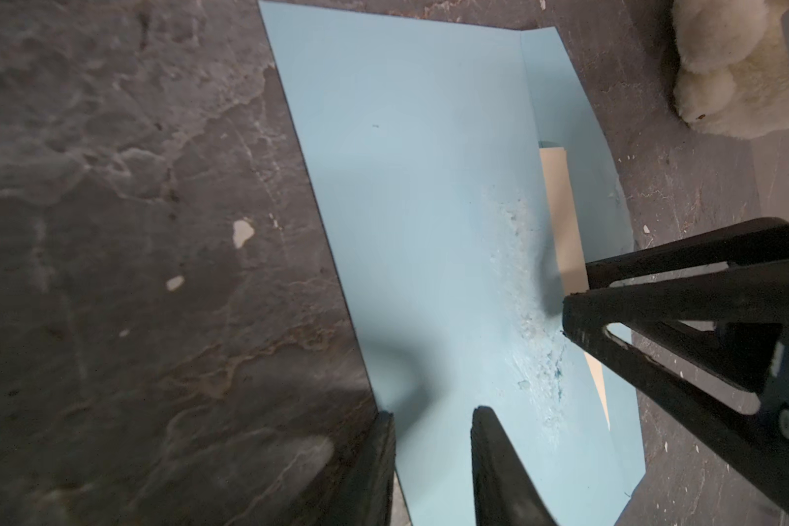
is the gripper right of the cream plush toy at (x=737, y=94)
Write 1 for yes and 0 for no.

0

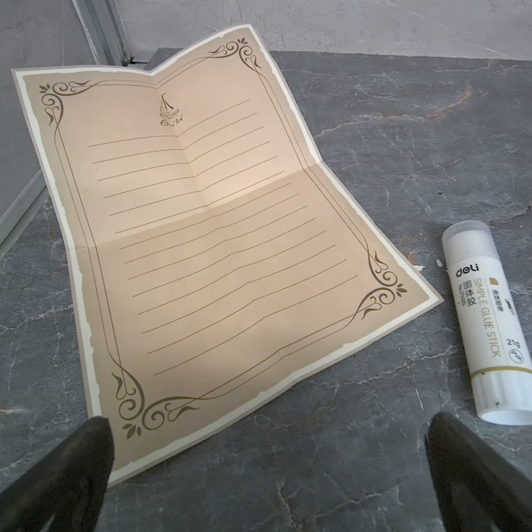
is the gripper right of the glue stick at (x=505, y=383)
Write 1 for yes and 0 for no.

0

